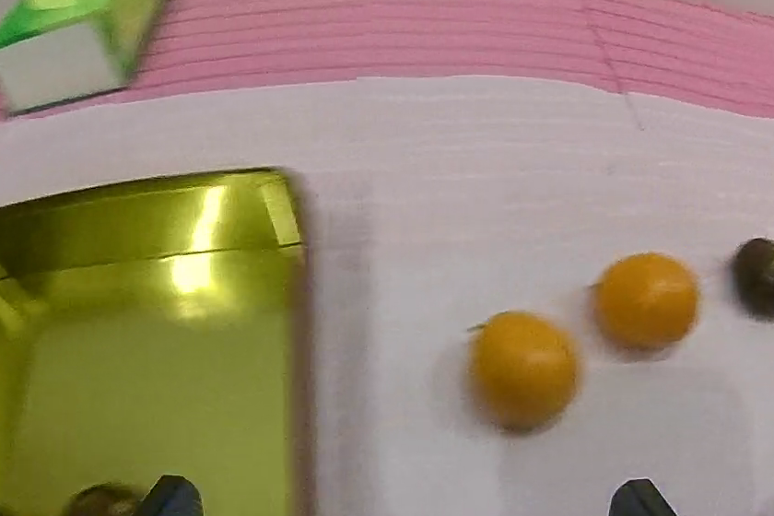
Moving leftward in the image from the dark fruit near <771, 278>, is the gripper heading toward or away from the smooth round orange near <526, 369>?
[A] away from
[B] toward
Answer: B
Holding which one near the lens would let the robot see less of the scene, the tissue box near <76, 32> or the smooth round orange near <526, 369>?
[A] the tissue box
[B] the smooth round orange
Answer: A
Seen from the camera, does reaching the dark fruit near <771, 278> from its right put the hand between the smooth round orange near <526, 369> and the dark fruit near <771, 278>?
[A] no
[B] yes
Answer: A
